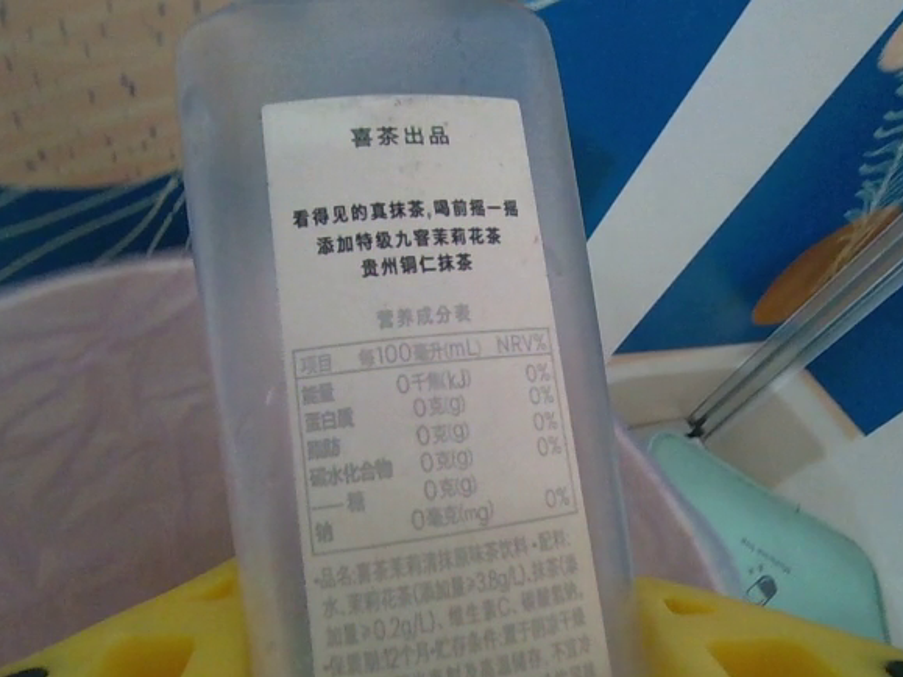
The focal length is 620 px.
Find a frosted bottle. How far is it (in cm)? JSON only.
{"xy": [384, 206], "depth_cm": 7.1}
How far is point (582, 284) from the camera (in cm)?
7.8
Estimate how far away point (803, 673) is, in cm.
6.6
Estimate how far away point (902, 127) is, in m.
0.457
